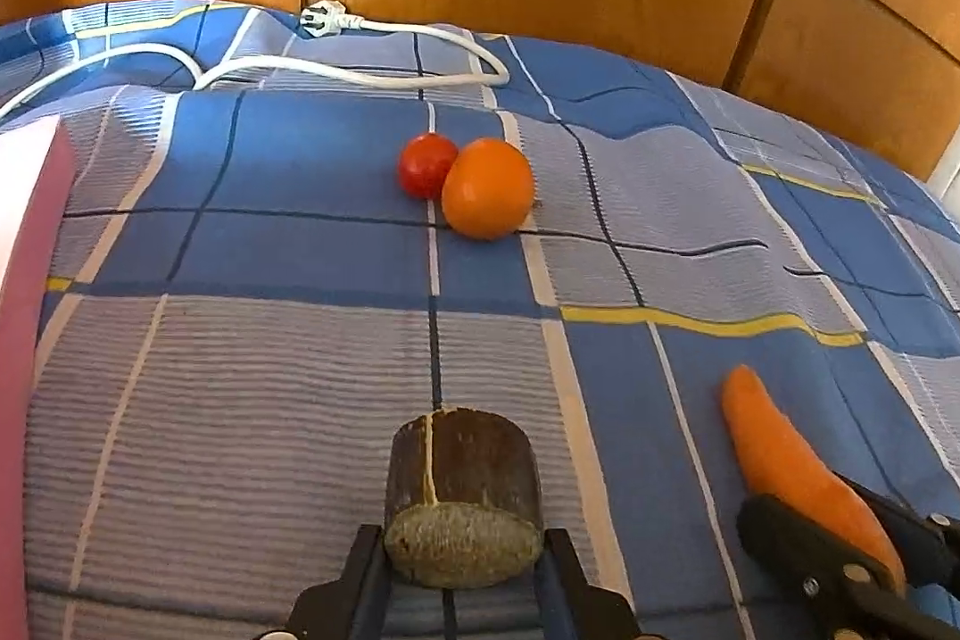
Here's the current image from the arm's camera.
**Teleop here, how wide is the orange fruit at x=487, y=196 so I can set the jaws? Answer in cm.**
approx. 3.3 centimetres

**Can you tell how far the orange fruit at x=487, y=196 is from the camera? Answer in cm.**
approx. 18.8 centimetres

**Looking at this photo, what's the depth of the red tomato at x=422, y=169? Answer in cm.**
approx. 20.8 centimetres

